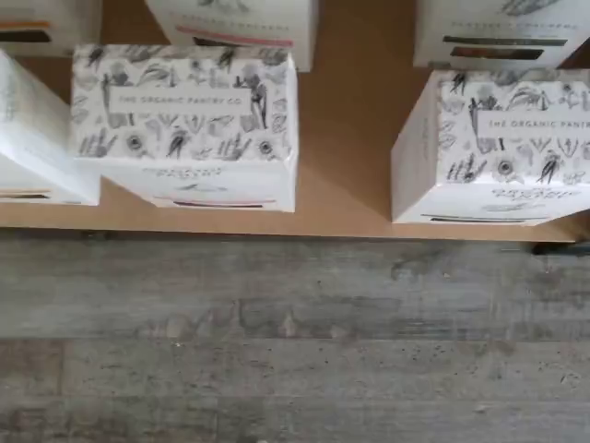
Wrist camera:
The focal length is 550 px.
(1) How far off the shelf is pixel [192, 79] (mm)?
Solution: Roughly 185 millimetres
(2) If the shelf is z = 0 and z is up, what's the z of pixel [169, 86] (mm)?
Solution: Roughly 185 millimetres
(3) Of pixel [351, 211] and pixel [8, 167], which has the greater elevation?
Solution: Pixel [8, 167]
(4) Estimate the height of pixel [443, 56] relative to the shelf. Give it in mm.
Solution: Roughly 27 millimetres
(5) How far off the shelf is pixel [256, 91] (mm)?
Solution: Roughly 186 millimetres
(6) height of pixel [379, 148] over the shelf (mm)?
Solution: Roughly 0 millimetres
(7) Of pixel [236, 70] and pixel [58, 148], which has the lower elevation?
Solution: Pixel [58, 148]
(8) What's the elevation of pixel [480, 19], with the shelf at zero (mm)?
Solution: Roughly 88 millimetres
